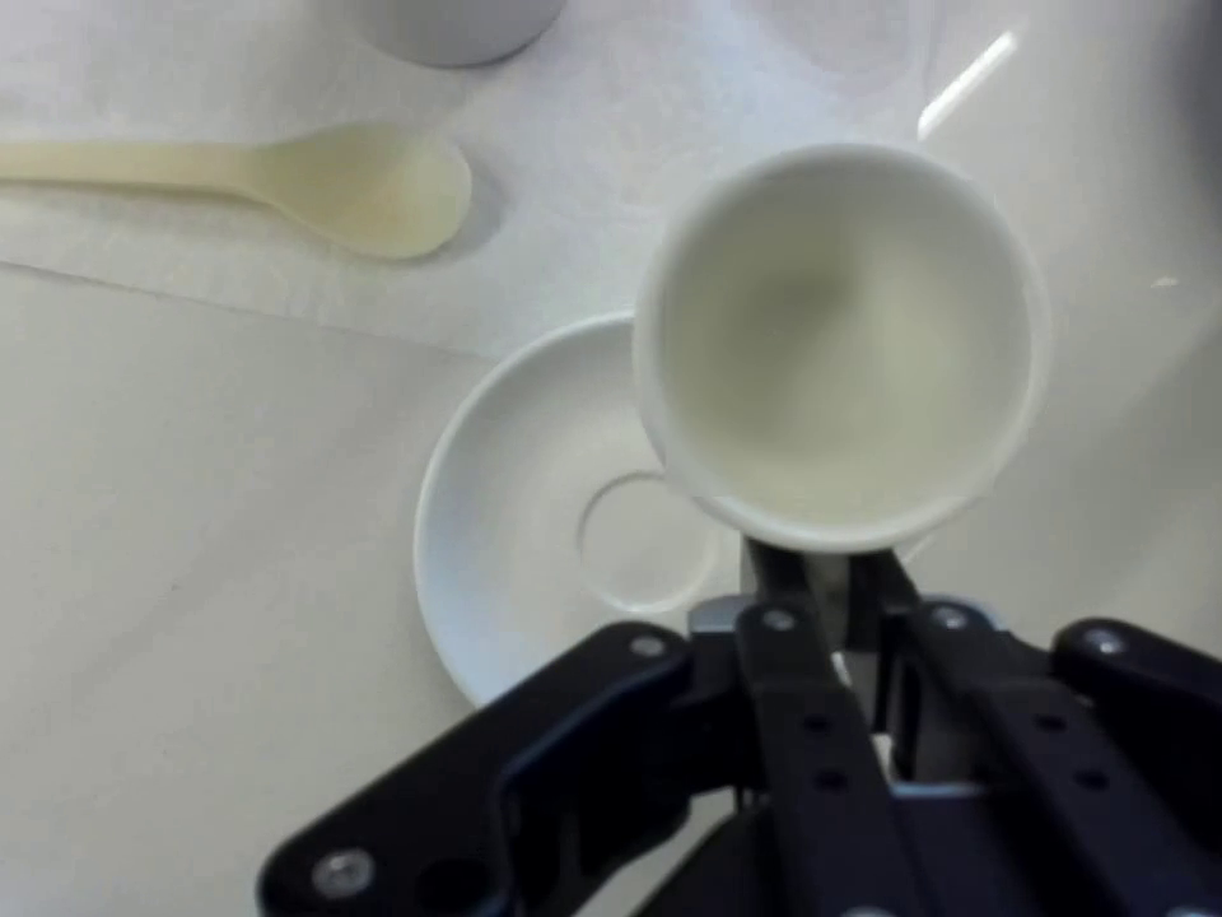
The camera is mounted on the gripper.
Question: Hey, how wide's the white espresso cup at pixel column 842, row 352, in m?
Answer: 0.064 m

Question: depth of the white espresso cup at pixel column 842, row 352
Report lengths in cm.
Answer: 18.1 cm

